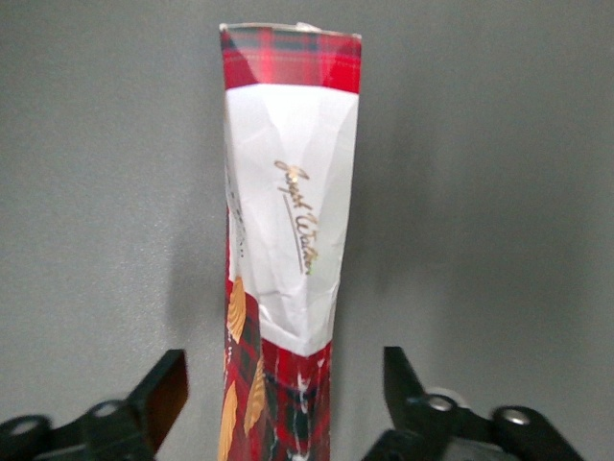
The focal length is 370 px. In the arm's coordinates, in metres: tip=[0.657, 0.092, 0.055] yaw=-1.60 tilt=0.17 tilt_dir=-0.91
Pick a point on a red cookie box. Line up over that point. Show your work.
Red cookie box: pixel (288, 221)
Spot straight below the gripper: (282, 354)
Error right in the image ≈ -0.001 m
Error up in the image ≈ 0.059 m
Image right, in the arm's axes = (cos(yaw), sin(yaw)) = (cos(-1.60), sin(-1.60)) = (-0.029, -1.000)
Image up, in the arm's axes = (-sin(yaw), cos(yaw)) = (1.000, -0.029)
Move = error right * image right + error up * image up = -0.001 * (-0.029, -1.000) + 0.059 * (1.000, -0.029) = (0.059, -0.001) m
New position = tip + move = (0.657, 0.092) + (0.059, -0.001) = (0.716, 0.091) m
Distance to move = sqrt(0.059^2 + (-0.001)^2) = 0.059 m
Lined up already (within 0.02 m)? 0.059 >= 0.02, so no
